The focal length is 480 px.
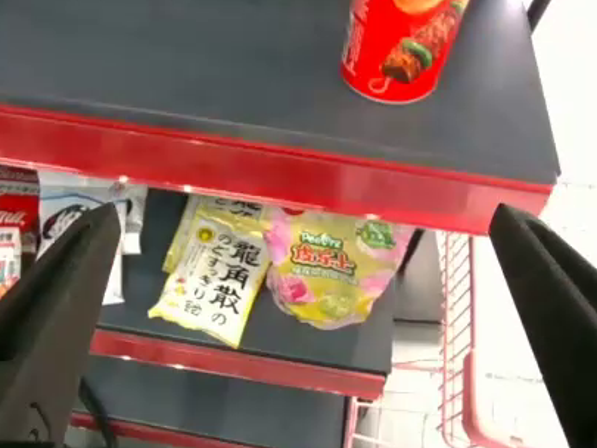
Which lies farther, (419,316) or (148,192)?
(419,316)

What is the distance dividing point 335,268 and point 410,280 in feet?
2.350

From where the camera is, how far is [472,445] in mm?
460

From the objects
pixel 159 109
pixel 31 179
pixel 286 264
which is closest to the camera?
pixel 159 109

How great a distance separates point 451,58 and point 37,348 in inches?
13.39

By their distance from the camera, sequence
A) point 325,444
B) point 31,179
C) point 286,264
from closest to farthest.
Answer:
point 286,264
point 31,179
point 325,444

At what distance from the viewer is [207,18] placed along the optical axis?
35.8 centimetres

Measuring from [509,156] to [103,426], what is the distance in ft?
3.129

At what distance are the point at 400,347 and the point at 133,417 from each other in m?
0.631

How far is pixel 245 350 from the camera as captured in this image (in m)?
0.642

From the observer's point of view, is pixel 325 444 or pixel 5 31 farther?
pixel 325 444

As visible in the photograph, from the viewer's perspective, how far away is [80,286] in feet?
0.311

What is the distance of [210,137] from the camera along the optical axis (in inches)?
11.63

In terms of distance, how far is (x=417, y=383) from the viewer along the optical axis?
1.117m

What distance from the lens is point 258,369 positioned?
2.145 feet

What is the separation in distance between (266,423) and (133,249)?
50.3 cm

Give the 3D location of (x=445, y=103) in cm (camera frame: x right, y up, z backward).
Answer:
(9.4, 7.7, -32.2)

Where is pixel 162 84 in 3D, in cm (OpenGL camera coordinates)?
(-8.9, 9.0, -31.0)

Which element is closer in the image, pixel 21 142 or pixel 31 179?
pixel 21 142

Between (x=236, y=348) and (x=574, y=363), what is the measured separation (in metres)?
0.583

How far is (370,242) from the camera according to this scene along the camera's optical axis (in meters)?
0.550

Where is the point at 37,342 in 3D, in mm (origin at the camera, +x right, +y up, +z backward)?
(-44, -20, -77)

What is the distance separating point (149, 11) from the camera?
1.175ft
